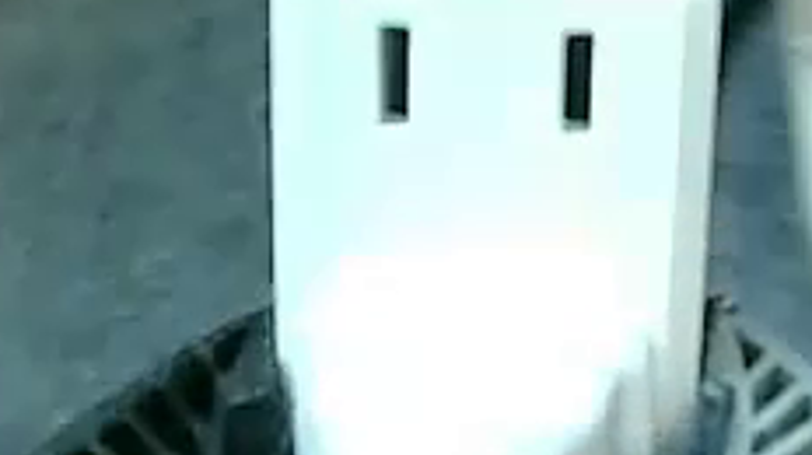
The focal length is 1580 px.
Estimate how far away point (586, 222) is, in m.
0.12
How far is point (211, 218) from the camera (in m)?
0.29
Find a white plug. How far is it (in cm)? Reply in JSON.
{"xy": [491, 71], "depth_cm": 11.7}
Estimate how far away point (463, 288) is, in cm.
11.9
